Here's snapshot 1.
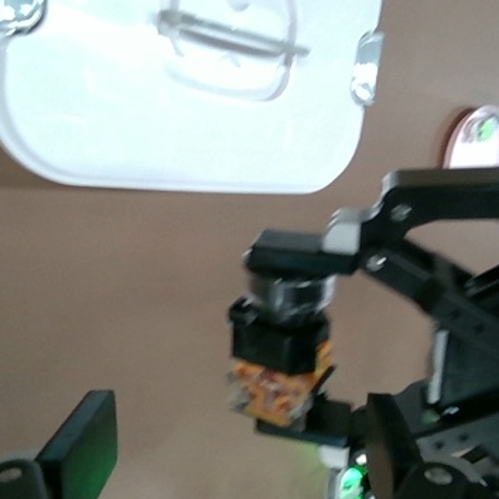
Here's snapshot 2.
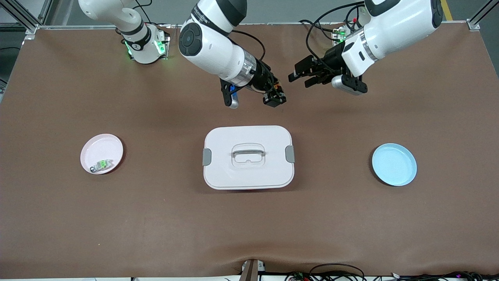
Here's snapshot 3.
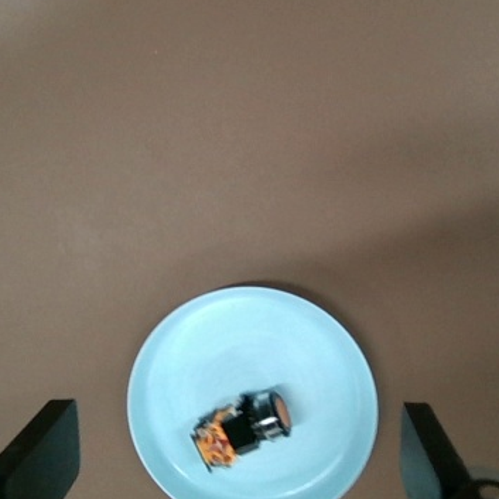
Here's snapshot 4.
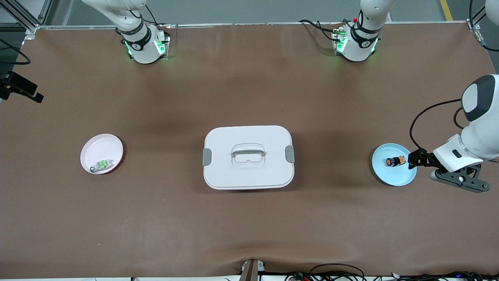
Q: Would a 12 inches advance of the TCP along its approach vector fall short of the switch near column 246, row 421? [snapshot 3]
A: no
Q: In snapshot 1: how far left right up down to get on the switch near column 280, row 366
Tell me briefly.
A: Roughly 0.5 inches to the right and 0.2 inches up.
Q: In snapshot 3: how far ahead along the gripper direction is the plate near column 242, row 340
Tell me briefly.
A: About 9.7 inches along the axis.
